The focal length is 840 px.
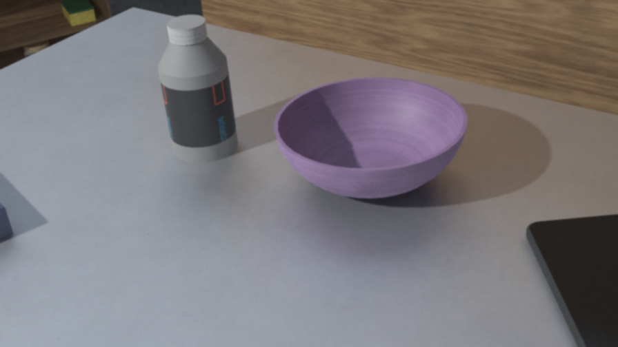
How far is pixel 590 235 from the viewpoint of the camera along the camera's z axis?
1.844 feet

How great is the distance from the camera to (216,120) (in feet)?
2.220

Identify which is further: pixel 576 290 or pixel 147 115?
pixel 147 115

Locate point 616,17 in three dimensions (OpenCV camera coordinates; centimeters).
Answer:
(29.4, -14.9, 80.5)

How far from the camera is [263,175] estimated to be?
0.670m

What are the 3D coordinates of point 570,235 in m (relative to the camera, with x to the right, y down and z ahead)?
(0.175, 0.041, 0.564)

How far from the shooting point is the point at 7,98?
0.821m

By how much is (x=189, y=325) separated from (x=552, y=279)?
229mm

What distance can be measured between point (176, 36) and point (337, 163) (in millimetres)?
160

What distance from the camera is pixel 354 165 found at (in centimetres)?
66.5

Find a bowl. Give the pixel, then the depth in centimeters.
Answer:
[370, 135], 69.4 centimeters

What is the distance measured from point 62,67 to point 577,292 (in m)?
0.583

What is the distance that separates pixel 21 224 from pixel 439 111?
33.3 cm

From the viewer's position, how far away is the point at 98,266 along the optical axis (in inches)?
22.98

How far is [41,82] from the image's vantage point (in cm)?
84.7

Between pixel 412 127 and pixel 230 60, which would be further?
pixel 230 60

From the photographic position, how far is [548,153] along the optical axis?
26.30 inches

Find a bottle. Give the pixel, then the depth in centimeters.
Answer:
[196, 93], 65.8 centimeters

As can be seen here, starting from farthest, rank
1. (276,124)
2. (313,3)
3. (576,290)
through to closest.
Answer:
(313,3), (276,124), (576,290)
